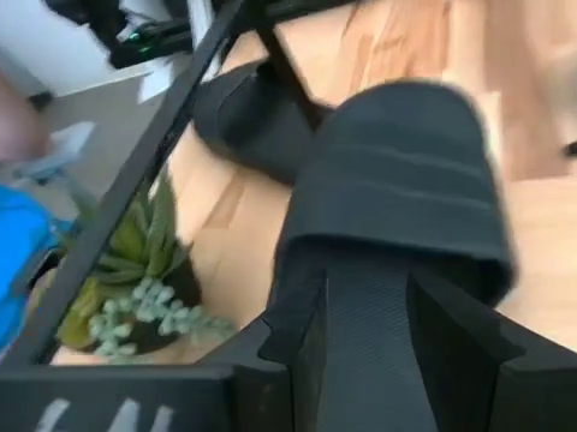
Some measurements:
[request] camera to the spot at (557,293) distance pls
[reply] 0.202 m
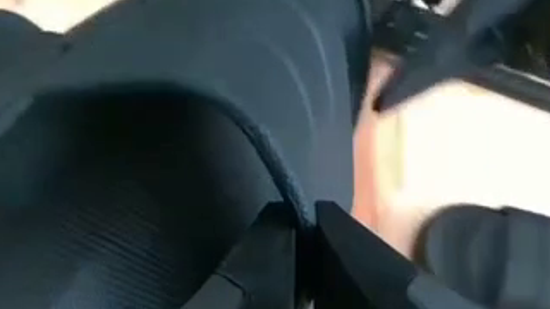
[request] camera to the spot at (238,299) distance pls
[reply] 0.068 m
